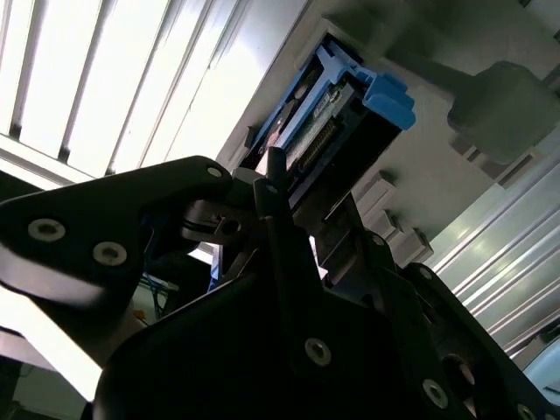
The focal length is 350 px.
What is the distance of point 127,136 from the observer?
28.3 cm

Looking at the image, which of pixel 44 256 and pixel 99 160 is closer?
pixel 44 256

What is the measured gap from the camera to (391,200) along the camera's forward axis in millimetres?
300

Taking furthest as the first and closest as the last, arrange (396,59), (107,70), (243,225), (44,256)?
(107,70)
(396,59)
(243,225)
(44,256)

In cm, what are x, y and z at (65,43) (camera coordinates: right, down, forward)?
(-15.4, -11.9, 24.7)

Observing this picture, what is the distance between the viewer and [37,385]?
162.8 cm

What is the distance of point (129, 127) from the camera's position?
27.9 centimetres

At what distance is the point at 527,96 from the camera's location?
0.119 metres

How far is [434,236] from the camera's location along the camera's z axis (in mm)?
321

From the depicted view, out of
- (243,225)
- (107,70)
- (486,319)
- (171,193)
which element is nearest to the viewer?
(171,193)

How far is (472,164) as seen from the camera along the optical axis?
11.14 inches

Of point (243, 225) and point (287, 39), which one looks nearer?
point (243, 225)

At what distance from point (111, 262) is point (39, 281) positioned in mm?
13

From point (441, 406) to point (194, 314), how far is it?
0.167 feet

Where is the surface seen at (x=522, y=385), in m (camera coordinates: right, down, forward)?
(0.063, 0.046, 0.089)

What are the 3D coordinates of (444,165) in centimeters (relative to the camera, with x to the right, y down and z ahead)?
(13.5, -3.5, 28.3)

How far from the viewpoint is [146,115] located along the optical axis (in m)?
0.274

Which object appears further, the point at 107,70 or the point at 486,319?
the point at 486,319

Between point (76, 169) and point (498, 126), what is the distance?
31.0cm

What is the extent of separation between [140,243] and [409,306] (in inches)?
2.67

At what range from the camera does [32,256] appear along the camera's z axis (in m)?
0.062

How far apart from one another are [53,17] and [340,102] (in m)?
0.236
